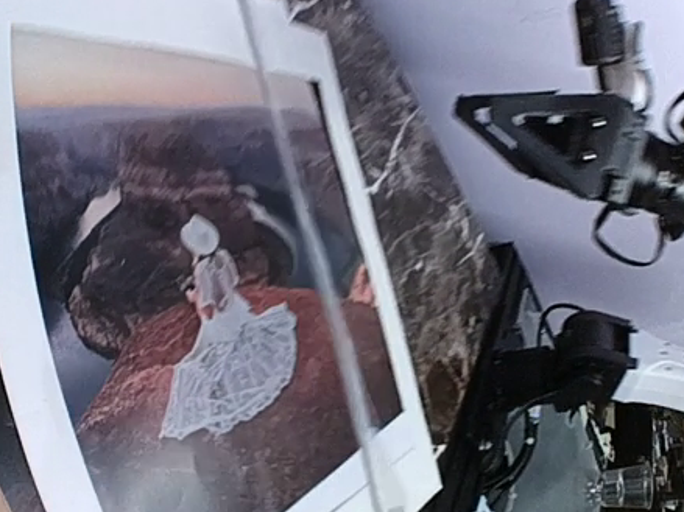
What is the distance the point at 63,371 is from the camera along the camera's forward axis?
0.211 metres

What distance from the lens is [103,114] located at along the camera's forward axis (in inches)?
10.09

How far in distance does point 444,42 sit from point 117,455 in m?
0.536

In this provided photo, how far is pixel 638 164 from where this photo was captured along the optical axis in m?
0.318

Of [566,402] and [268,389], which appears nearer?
[268,389]

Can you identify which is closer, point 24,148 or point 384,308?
point 24,148

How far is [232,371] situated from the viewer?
0.288 m

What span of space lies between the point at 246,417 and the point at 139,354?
0.247 ft

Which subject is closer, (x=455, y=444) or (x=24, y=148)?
(x=24, y=148)

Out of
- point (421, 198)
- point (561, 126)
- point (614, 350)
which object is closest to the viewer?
point (561, 126)

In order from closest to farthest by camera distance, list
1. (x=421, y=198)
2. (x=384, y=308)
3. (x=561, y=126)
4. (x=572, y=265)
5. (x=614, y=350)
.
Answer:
1. (x=561, y=126)
2. (x=384, y=308)
3. (x=614, y=350)
4. (x=421, y=198)
5. (x=572, y=265)

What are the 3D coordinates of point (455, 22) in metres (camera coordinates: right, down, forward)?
(0.125, -0.265, 0.557)

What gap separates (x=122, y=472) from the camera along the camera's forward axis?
0.220 metres

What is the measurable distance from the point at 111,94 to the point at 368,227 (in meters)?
0.230

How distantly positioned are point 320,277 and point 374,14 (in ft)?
1.225

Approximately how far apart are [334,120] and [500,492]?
0.410 m

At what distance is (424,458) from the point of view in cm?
41.5

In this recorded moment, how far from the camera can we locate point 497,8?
0.529 metres

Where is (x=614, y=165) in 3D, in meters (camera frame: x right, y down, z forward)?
(0.161, -0.055, 0.287)

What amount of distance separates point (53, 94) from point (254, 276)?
0.512 ft

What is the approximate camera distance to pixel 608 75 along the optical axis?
317 millimetres

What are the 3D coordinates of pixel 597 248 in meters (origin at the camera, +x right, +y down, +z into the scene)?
(0.334, -0.012, 0.645)

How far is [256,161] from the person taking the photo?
34.2 centimetres
